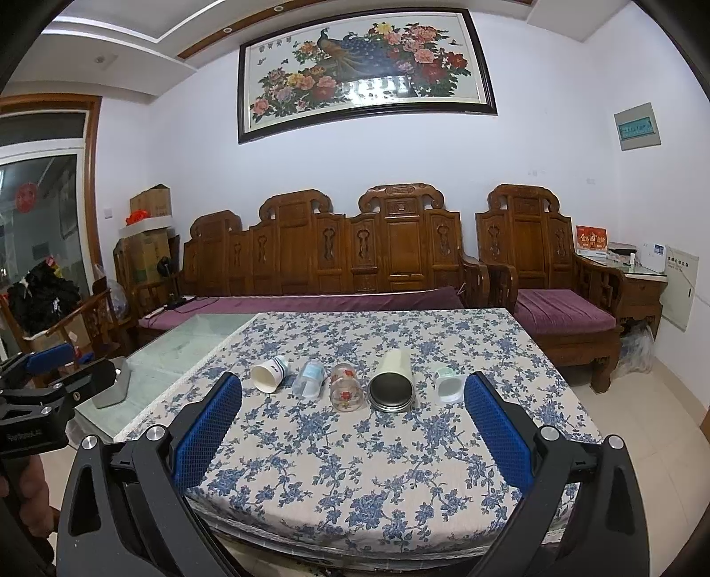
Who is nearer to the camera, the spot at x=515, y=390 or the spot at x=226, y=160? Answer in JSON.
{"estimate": "spot at x=515, y=390"}
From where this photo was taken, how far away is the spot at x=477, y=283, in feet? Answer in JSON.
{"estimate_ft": 3.5}
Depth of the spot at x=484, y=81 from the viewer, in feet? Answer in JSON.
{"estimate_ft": 4.0}
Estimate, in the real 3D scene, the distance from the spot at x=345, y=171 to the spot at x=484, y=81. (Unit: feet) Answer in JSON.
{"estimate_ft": 3.9}
